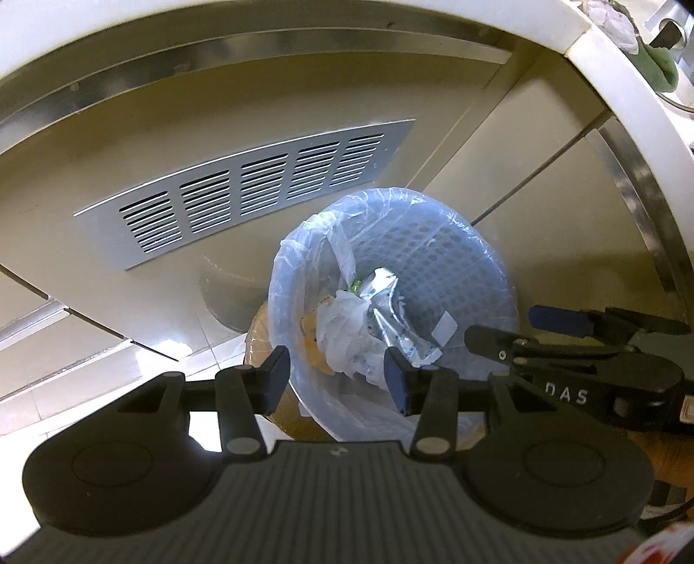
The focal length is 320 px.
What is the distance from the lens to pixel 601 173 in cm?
17.8

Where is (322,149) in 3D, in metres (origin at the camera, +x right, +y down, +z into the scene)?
(-0.011, -0.081, 0.193)

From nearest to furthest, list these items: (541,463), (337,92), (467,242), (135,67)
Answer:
1. (541,463)
2. (135,67)
3. (337,92)
4. (467,242)

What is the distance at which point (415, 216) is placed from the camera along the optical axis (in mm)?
318

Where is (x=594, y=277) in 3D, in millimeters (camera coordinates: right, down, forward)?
(224, 0, 216)

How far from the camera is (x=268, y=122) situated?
0.485 ft

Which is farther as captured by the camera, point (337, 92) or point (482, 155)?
point (482, 155)

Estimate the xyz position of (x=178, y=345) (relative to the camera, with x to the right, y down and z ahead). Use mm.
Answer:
(-265, 114, 476)

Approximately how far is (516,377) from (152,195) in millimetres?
185

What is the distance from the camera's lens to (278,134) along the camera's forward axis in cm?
16.1

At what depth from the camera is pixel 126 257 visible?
0.604 ft

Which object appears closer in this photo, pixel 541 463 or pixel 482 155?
pixel 541 463

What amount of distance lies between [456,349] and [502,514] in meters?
0.34

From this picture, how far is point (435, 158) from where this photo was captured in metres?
0.29

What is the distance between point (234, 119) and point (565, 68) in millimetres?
244

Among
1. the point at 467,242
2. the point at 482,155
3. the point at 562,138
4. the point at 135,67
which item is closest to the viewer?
the point at 135,67

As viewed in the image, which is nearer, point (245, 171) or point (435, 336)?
point (245, 171)

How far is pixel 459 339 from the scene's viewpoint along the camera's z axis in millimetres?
354

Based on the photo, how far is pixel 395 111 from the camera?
0.19 meters

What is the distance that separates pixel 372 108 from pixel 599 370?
185 millimetres

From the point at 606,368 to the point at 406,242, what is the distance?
10.66 inches

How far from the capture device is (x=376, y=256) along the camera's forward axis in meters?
0.38

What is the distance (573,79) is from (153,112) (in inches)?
10.90
